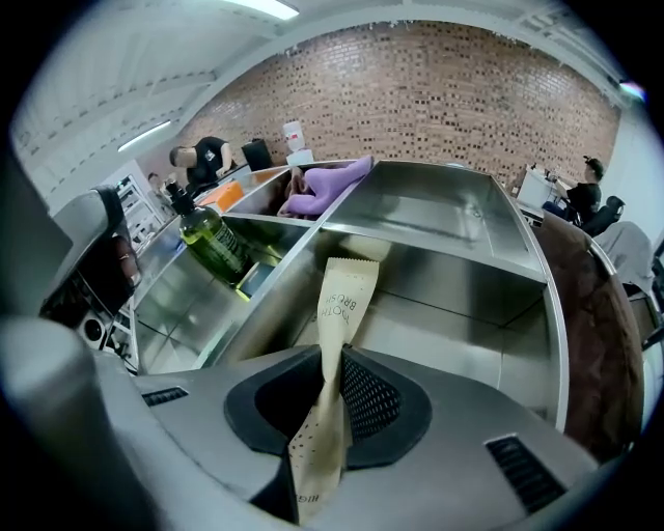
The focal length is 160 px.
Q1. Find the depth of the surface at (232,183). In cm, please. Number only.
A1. 47.9

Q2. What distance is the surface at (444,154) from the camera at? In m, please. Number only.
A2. 1.850

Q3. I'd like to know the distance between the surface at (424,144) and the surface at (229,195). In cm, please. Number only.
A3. 300.5

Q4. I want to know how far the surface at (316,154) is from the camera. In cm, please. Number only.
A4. 274.0

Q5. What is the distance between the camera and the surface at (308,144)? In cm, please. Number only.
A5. 263.0

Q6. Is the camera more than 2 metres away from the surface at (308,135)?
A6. Yes

